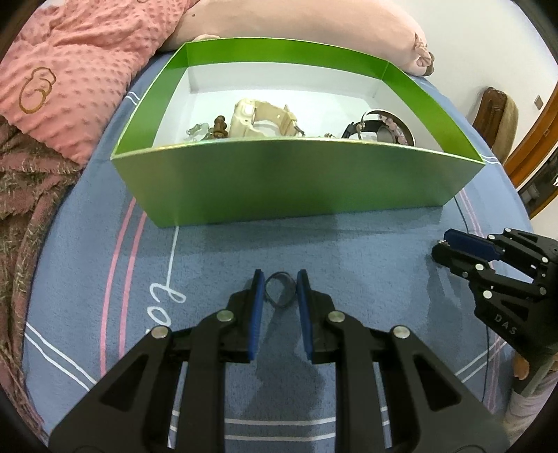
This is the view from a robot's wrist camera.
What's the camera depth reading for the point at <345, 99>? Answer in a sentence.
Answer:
That's 0.253 m.
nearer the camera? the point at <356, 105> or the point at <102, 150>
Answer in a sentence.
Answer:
The point at <102, 150> is nearer the lens.
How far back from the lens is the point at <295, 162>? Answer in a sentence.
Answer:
I'd say 0.102 m.
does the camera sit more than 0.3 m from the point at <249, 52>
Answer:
no
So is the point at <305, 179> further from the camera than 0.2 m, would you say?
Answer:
no
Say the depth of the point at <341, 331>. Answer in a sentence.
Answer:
Its depth is about 0.070 m.
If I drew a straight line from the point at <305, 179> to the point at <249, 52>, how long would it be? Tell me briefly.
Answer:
roughly 0.201 m
